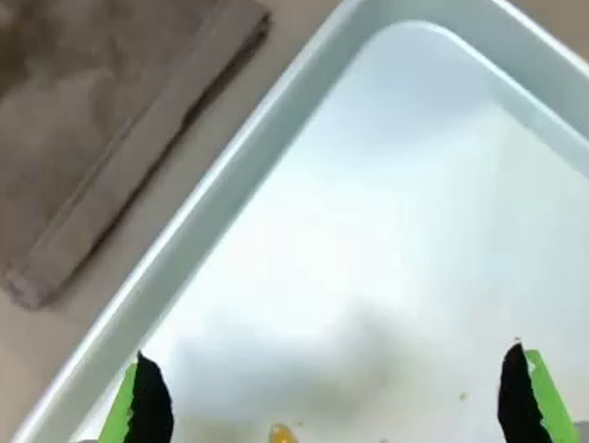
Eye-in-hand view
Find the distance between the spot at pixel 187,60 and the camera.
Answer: 0.245 meters
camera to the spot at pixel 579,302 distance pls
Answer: 0.263 meters
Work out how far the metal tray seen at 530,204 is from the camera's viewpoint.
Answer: 0.265 meters
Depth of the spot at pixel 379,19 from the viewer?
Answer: 0.257 meters
